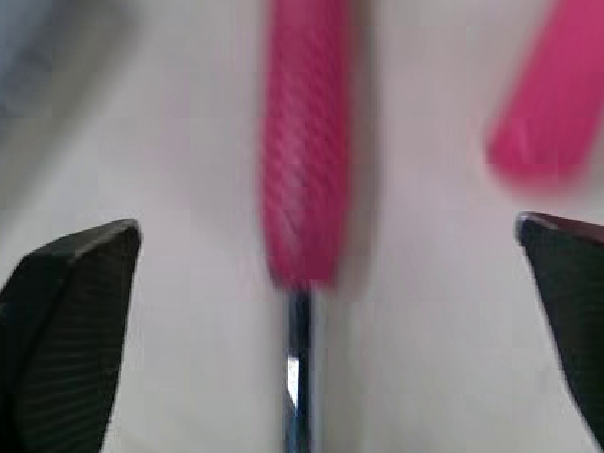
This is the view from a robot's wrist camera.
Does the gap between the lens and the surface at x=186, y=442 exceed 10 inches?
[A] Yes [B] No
[B]
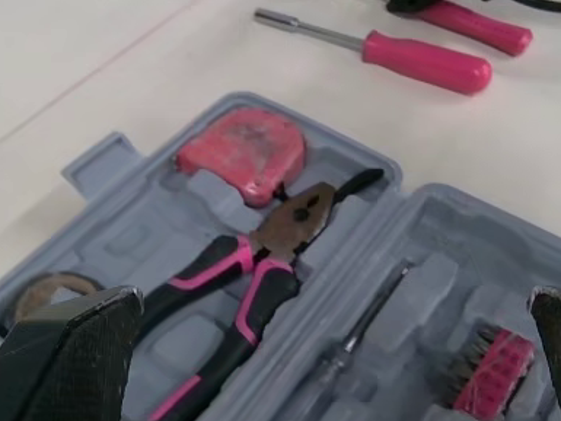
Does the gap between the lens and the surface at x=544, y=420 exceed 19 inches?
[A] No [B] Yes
[A]
